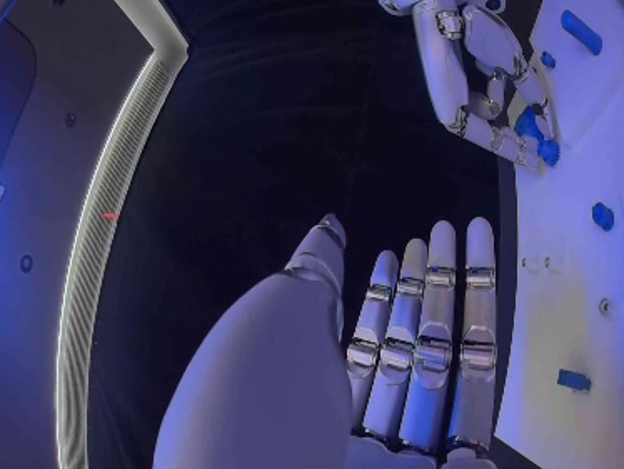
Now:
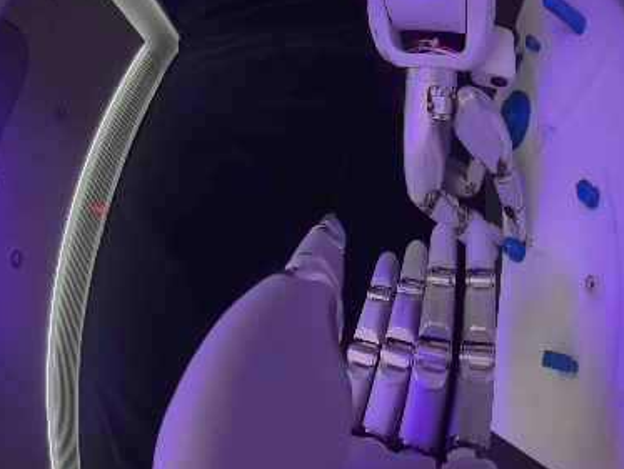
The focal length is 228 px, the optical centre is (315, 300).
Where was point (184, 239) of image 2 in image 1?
[195, 248]
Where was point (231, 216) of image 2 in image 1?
[242, 225]
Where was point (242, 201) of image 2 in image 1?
[254, 210]
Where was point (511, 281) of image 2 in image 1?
[526, 297]
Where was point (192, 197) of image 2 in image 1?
[204, 206]
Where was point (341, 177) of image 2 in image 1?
[353, 187]
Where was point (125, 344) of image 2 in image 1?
[136, 351]
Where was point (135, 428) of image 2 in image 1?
[145, 434]
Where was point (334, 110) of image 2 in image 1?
[345, 120]
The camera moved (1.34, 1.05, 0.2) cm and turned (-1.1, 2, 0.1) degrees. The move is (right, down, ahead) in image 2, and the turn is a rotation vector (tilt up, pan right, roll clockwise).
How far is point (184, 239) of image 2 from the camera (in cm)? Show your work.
Match in image 1: (195, 248)
Lens distortion: too large to triangulate
Estimated depth ≈ 74.5 cm
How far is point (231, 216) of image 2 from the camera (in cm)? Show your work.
Match in image 1: (242, 225)
Lens distortion: too large to triangulate
Estimated depth ≈ 71.0 cm
